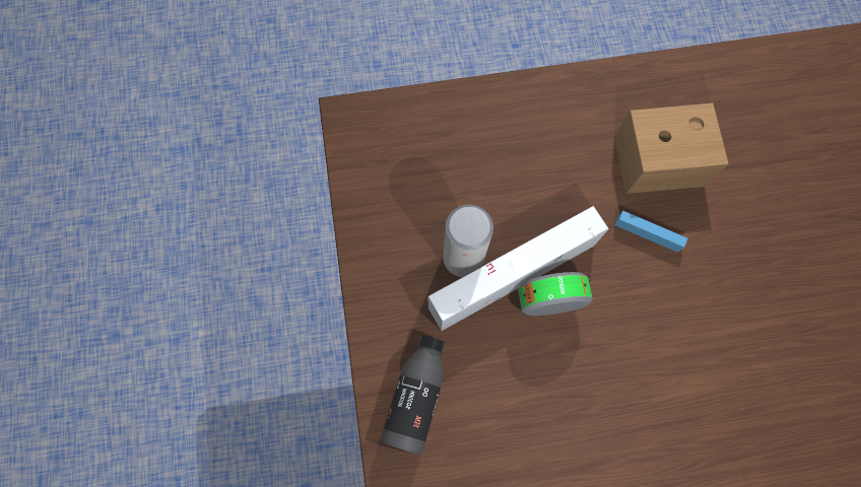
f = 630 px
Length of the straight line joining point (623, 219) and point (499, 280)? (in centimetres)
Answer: 20.0 cm
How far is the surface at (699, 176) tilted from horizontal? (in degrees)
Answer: 90 deg
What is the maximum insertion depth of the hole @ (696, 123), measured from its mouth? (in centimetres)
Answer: 0.5 cm
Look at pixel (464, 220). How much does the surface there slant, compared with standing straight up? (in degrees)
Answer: 90 deg
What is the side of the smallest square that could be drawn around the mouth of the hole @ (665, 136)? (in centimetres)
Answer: 1.6 cm
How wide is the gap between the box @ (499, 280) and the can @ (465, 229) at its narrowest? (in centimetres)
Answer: 0.9 cm
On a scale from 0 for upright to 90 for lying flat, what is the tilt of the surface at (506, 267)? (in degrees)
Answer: 90 deg
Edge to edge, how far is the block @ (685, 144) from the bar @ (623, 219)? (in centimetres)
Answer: 3.5 cm
